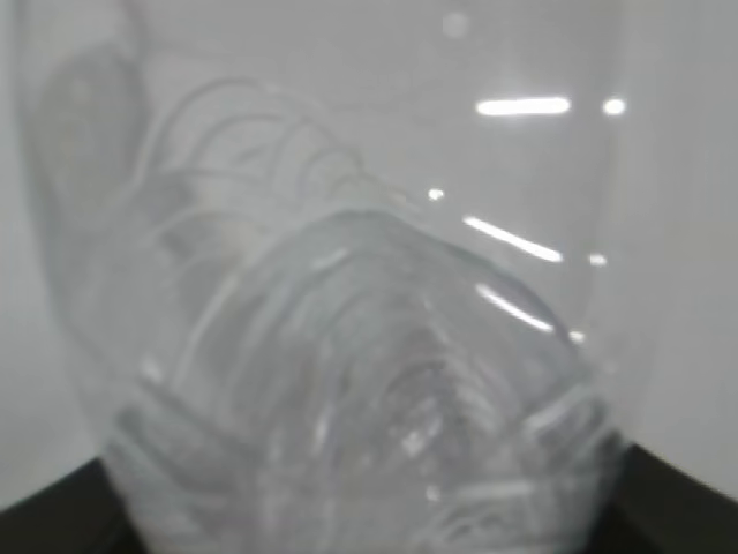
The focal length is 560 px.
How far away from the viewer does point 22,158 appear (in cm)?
31.4

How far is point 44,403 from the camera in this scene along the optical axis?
0.883 feet

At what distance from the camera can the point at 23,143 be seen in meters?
0.315

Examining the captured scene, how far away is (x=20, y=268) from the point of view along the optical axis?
288 millimetres

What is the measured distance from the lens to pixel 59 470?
0.262 metres

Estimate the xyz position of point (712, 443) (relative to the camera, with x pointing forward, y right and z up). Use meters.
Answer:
(0.348, 0.208, -0.114)

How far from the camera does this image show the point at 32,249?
11.79 inches

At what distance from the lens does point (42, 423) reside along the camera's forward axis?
264mm

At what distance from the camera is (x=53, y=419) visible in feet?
0.884

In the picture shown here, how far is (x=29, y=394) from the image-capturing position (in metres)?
0.265

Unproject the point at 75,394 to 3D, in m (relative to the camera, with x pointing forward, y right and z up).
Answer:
(0.283, -0.147, -0.068)
